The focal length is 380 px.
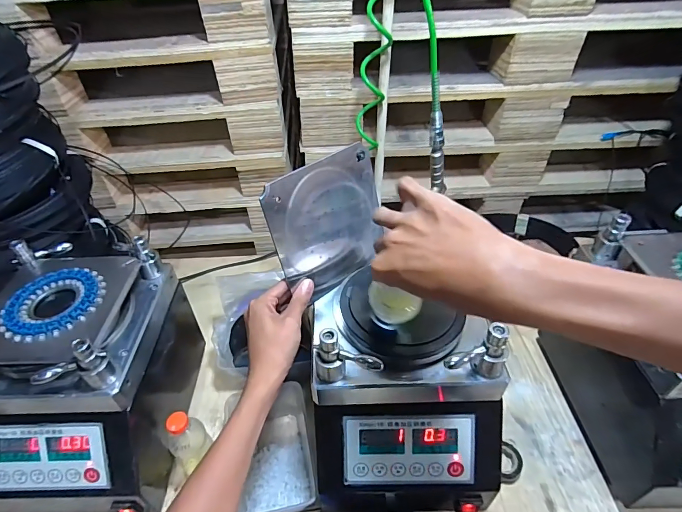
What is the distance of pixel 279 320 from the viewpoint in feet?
1.473

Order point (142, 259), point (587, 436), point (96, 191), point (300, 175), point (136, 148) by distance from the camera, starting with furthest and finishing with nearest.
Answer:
1. point (136, 148)
2. point (96, 191)
3. point (587, 436)
4. point (142, 259)
5. point (300, 175)

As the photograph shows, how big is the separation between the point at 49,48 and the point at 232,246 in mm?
635

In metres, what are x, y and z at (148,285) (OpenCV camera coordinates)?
(-0.280, 0.042, 0.544)

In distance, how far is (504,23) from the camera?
0.743 meters

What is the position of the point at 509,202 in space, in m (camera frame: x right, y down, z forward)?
(0.422, -0.136, 0.990)

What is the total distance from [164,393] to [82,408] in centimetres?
23.5

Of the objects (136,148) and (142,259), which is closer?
(142,259)

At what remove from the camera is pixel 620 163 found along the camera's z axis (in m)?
0.923

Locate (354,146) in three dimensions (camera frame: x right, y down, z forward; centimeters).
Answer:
(1.6, -14.3, 49.7)

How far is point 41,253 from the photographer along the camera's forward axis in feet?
1.780

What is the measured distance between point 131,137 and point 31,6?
0.339 m

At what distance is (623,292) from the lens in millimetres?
231

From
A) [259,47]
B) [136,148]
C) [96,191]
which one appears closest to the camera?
[259,47]

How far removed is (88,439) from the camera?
452 millimetres

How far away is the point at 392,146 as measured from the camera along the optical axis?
2.858 ft

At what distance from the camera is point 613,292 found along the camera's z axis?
0.763ft

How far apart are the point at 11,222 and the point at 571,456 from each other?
984mm

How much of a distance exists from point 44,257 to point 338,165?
451 millimetres

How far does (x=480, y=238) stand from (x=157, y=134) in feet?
3.339

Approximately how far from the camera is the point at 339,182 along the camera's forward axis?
49.4cm

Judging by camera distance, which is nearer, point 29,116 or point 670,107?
point 29,116

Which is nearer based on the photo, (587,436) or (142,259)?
(142,259)
